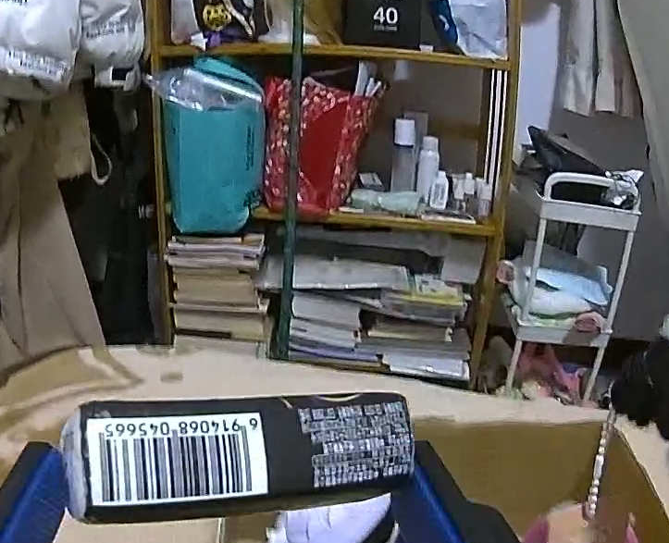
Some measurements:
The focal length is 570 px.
nearer the camera, the point at (276, 95) or the black soft packet near (238, 451): The black soft packet near (238, 451).
the point at (111, 156) camera range: 1146 mm.
the wooden shelf near (330, 217) z-depth: 1101 mm.
the white cart near (571, 273) range from camera: 1078 mm.
